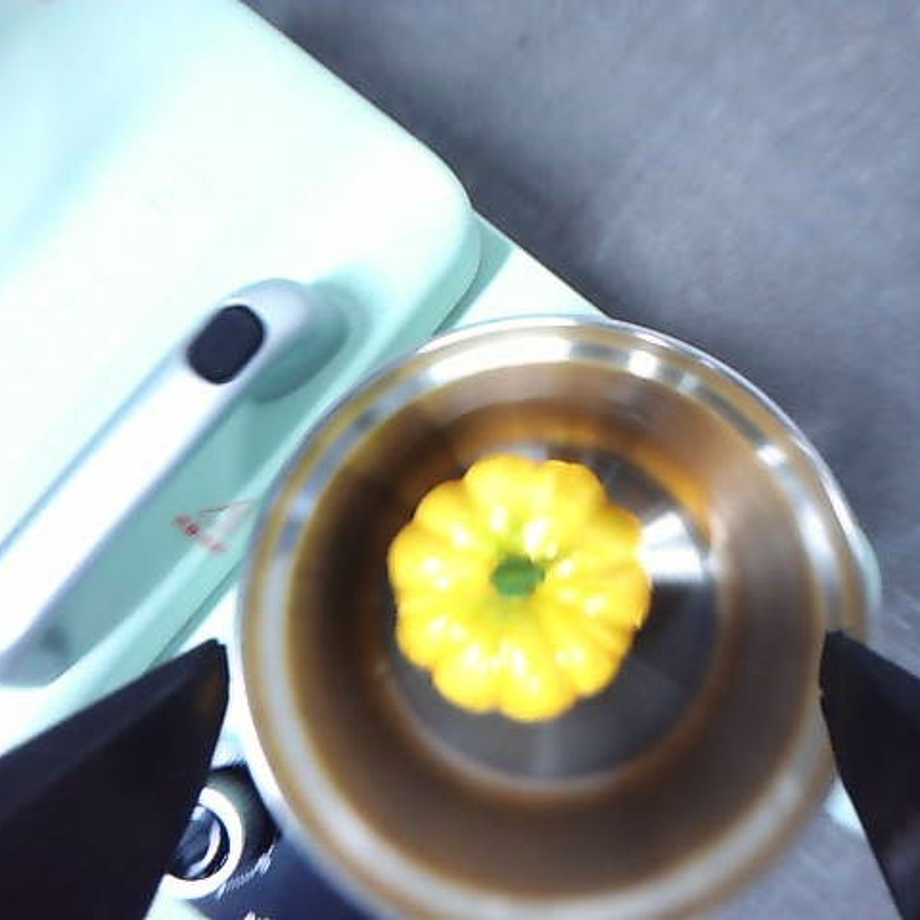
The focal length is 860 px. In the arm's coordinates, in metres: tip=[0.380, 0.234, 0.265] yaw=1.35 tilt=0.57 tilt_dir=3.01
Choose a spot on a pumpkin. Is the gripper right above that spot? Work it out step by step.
Pumpkin: pixel (518, 585)
Going straight down, the gripper lands at: (546, 649)
Gap right in the image ≈ -0.008 m
Gap up in the image ≈ 0.018 m
Image right, in the arm's axes = (cos(yaw), sin(yaw)) = (cos(1.35), sin(1.35)) = (0.219, 0.976)
Image up, in the arm's axes = (-sin(yaw), cos(yaw)) = (-0.976, 0.219)
Move = gap right × image right + gap up × image up = -0.008 × (0.219, 0.976) + 0.018 × (-0.976, 0.219) = (-0.019, -0.004) m
Goal = tip + move = (0.380, 0.234) + (-0.019, -0.004) = (0.361, 0.230) m
Distance to move = √((-0.019)² + (-0.004)²) = 0.019 m
Lined up (within 0.02 m)? 0.019 < 0.02, so yes
